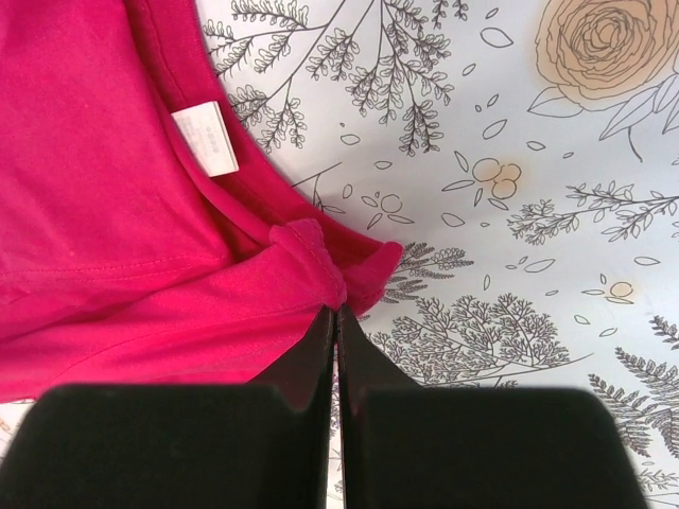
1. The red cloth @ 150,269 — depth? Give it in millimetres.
190
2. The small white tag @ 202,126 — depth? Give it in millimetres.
148
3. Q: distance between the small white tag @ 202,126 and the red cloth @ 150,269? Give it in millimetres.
77
